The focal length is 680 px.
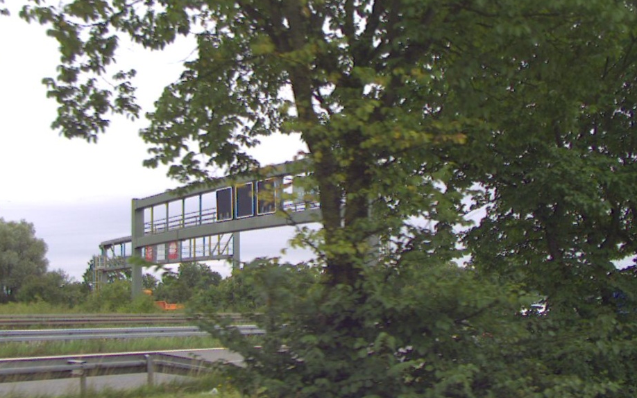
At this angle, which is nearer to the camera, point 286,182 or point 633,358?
point 286,182

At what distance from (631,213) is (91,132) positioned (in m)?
9.10

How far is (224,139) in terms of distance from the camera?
7785 mm

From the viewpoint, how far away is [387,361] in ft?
14.8

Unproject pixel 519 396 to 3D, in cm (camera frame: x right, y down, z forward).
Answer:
(144, 138, 499)

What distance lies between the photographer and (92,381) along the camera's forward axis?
9.71 meters

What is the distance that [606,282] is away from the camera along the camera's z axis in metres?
10.5

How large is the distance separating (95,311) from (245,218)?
426 inches

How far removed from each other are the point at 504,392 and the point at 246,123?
18.8 feet

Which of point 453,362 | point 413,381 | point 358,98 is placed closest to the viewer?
point 453,362

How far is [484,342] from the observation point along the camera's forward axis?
18.0ft

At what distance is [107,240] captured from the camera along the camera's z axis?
2692 inches

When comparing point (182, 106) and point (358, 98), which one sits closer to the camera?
point (358, 98)

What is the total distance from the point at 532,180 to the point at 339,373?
18.8 feet

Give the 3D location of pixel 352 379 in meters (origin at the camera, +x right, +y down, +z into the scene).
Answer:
(0.25, 1.26, 4.93)

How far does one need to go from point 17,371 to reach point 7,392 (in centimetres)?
49

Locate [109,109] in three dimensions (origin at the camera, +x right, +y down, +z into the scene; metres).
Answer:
(-2.26, -0.93, 7.37)

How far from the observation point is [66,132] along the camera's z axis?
709 centimetres

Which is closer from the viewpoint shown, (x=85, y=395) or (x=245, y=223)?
(x=85, y=395)

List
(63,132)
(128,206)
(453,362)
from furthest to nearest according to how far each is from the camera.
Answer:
(128,206) > (63,132) > (453,362)

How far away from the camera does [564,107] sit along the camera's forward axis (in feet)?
25.9

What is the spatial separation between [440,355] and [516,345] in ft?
2.19

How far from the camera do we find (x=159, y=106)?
22.3 ft
